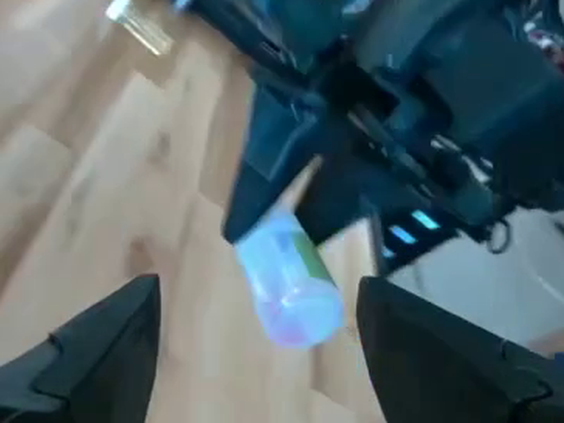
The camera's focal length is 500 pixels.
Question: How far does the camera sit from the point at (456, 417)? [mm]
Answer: Somewhere near 75 mm.

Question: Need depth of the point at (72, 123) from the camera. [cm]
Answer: Roughly 35.9 cm.

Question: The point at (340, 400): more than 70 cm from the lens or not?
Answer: No

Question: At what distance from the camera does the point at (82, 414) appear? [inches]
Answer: Somewhere near 2.3 in.

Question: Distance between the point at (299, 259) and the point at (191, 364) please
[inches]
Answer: Estimated: 5.6 in.

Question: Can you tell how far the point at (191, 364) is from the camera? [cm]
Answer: The depth is 31.6 cm.

